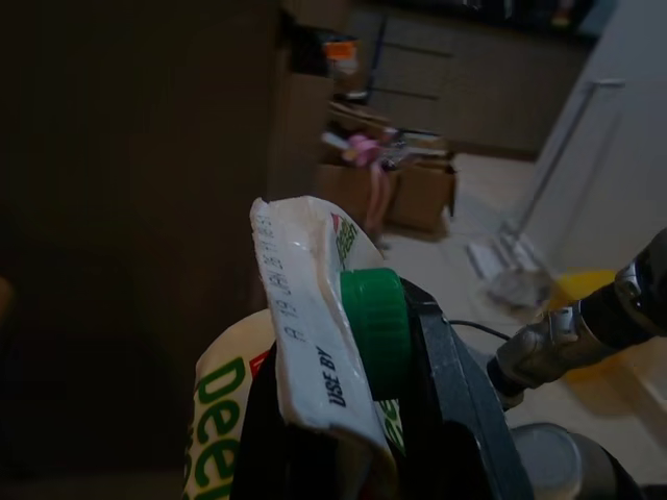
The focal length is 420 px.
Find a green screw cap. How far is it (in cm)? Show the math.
Pixel: (377, 324)
Edge pixels: (367, 269), (396, 397)
Size in the image = sqrt((396 - 367)^2 + (397 - 269)^2) = 131 px
Physical size ≈ 2.5 cm
Depth = focal length * physical size / size in the image = 420 * 2.5 / 131 = 8.0 cm
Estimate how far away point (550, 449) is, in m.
0.354
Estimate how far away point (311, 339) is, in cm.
6.5
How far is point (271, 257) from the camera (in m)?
0.076
